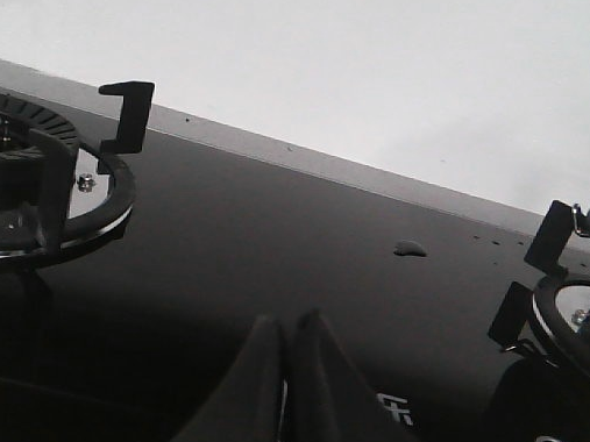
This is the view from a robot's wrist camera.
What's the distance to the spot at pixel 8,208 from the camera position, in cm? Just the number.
27.8
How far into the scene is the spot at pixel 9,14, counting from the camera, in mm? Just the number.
521
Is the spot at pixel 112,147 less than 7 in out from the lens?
No
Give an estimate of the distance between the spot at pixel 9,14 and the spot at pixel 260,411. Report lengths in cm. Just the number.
55.4
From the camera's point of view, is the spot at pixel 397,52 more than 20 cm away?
Yes
